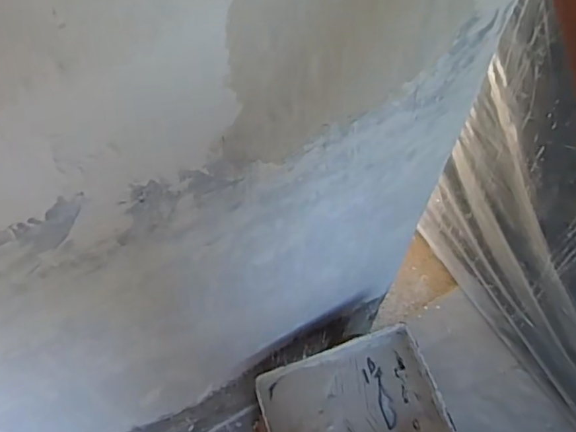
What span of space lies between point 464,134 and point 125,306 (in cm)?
79.5

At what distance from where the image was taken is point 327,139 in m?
0.623

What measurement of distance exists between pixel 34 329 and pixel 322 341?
2.682ft

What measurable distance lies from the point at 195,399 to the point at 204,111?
835 mm

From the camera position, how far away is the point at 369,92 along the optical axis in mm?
596

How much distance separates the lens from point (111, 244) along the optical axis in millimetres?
560

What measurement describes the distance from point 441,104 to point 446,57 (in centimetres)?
8.2

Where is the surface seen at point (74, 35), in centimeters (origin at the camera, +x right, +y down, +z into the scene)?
(-14.9, -12.6, 35.8)

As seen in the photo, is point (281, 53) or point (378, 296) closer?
point (281, 53)

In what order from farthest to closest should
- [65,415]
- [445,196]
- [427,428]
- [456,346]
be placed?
[456,346] → [445,196] → [427,428] → [65,415]

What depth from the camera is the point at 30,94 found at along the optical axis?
378 millimetres

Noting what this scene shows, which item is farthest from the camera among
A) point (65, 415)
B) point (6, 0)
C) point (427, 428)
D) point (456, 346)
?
point (456, 346)

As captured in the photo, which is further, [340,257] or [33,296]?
[340,257]

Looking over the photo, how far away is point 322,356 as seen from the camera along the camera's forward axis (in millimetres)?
1114

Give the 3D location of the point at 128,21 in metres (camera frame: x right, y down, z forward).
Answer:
(-0.114, -0.139, 0.369)

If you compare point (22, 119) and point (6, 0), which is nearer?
point (6, 0)

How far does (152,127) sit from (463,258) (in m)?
1.240

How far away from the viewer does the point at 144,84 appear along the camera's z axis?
1.378 feet

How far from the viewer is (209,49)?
0.434 metres

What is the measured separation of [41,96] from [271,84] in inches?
8.24

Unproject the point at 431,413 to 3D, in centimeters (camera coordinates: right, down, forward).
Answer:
(29.5, 40.6, 107.4)

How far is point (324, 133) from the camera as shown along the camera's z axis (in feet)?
2.003

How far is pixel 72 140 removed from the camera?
0.427 meters
